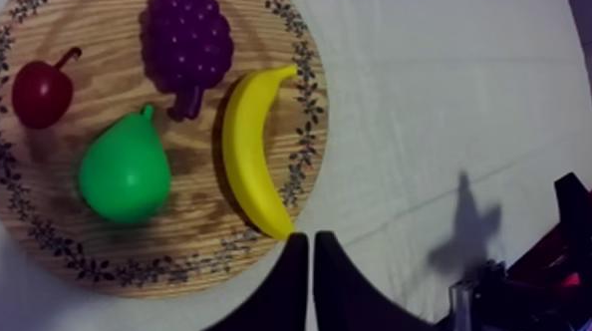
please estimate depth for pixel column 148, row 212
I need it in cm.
I'd say 27.2 cm.

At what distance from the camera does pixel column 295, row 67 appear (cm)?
Approximately 36.4 cm.

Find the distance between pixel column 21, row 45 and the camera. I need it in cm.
Around 25.7 cm.

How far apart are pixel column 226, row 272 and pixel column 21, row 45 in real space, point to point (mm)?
roughly 275 mm

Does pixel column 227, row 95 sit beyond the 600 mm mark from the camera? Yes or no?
no

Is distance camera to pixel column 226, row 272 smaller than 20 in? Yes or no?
yes

